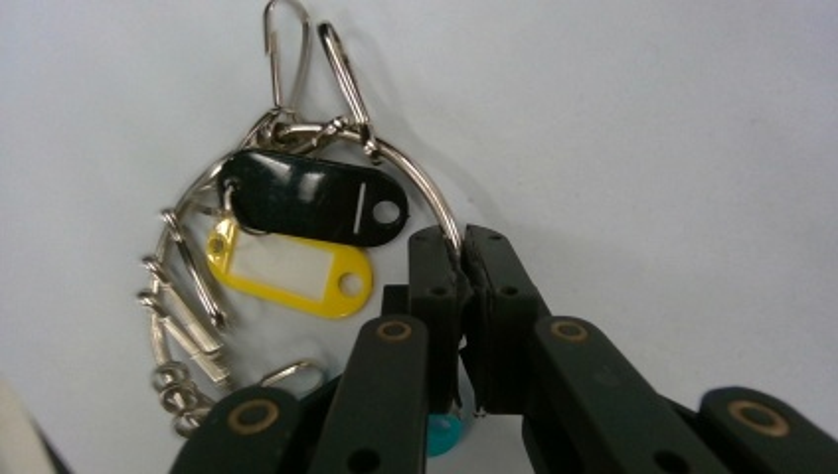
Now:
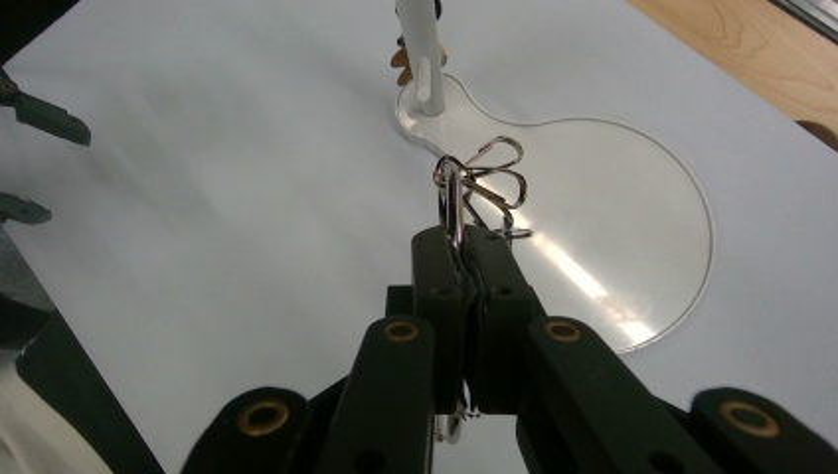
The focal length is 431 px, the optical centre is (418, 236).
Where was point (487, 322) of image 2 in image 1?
on the gripper
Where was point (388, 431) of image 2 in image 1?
on the gripper
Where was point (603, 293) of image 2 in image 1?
out of view
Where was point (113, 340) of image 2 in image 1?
out of view
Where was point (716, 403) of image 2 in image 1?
on the gripper
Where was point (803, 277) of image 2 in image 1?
out of view
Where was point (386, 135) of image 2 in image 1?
out of view
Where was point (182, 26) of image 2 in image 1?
out of view
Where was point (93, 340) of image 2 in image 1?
out of view
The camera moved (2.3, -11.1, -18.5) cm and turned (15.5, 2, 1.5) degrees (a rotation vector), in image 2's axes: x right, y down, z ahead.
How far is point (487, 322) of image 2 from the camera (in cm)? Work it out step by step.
Match in image 1: it moves with the camera, so can't triangulate
Depth ≈ 7.9 cm
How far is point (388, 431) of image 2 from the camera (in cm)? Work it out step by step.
Match in image 1: it moves with the camera, so can't triangulate
Depth ≈ 5.1 cm
